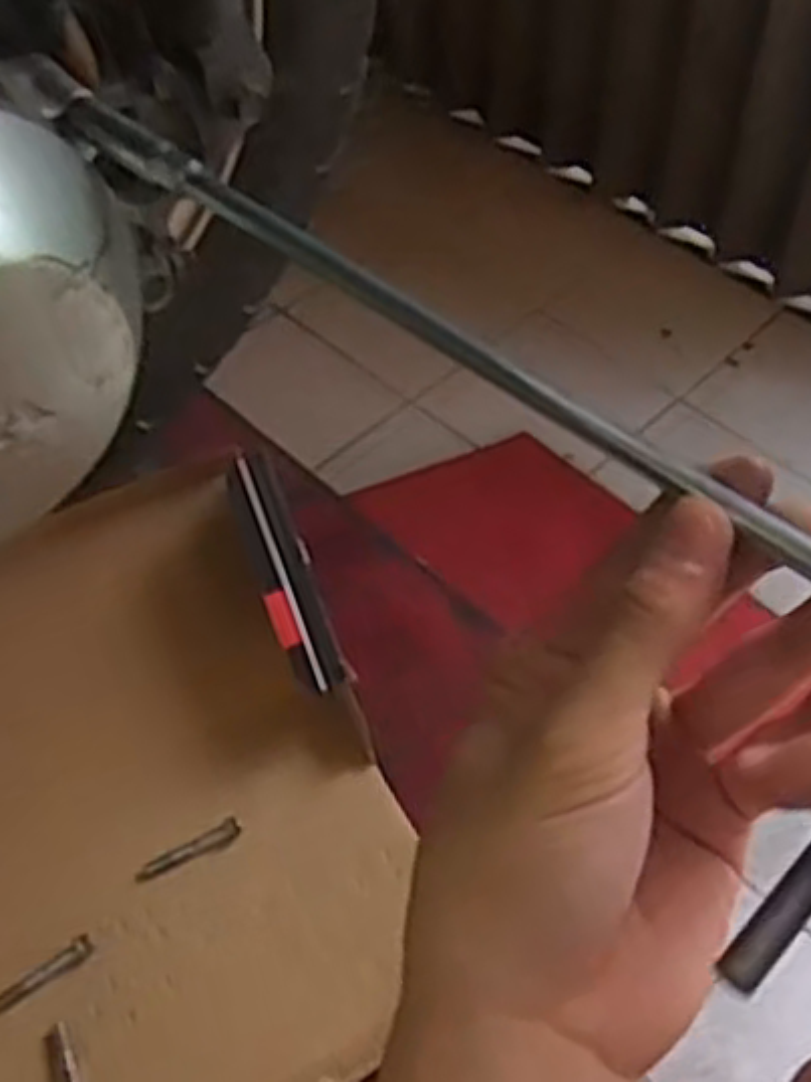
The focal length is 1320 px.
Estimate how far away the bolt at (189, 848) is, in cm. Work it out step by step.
Edges: (136, 882), (241, 825)
Real size ≈ 4.9 cm
Size in the image = √((241 - 136)² + (882 - 825)²) = 119 px
Depth = focal length × real size / size in the image = 1320 × 4.9 / 119 = 54.4 cm
